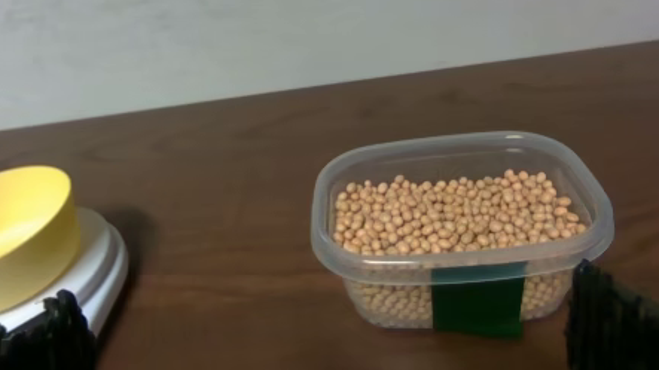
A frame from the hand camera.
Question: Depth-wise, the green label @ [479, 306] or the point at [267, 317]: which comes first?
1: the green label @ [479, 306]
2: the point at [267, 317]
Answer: 1: the green label @ [479, 306]

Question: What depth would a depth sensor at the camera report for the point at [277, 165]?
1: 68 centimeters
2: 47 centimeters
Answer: 2: 47 centimeters

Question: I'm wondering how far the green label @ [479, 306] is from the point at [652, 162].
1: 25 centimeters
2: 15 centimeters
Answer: 1: 25 centimeters

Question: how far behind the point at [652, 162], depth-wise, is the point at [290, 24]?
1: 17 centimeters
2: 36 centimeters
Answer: 1: 17 centimeters

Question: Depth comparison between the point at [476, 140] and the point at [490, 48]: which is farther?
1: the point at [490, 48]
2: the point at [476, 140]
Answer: 1: the point at [490, 48]

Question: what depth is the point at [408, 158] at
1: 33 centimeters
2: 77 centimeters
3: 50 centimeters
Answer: 1: 33 centimeters

